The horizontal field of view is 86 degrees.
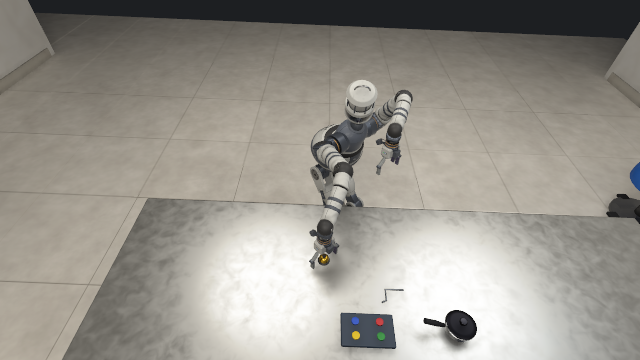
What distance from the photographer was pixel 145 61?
4646mm

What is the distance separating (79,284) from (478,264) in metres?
2.456

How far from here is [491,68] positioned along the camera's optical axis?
4840 millimetres

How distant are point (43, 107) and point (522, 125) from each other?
5.303 metres

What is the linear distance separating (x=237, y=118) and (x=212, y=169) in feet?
2.747

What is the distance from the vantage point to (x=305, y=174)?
3.132 meters

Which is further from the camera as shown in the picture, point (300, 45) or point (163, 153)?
point (300, 45)

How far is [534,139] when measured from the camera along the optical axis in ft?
11.950

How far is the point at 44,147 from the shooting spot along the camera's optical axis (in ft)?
10.778

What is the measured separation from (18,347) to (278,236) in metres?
1.729

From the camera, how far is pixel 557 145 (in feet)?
11.741

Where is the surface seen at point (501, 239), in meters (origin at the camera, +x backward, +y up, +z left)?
(-1.695, -0.294, -0.897)

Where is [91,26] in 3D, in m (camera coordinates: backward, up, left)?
(-5.459, 2.442, 3.636)

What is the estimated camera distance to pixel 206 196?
2.895 meters

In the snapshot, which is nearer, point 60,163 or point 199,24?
point 60,163

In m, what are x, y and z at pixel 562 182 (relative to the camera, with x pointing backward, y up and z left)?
(-3.168, -0.023, -2.239)

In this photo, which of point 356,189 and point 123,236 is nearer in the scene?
point 123,236

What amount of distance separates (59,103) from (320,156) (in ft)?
12.104

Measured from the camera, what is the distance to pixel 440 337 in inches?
52.76

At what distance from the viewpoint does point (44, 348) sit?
199.1 cm

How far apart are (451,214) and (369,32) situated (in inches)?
183.60

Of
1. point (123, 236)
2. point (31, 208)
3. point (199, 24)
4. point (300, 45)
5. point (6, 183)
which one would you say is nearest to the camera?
point (123, 236)

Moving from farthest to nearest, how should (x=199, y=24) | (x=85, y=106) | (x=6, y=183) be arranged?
(x=199, y=24) > (x=85, y=106) > (x=6, y=183)
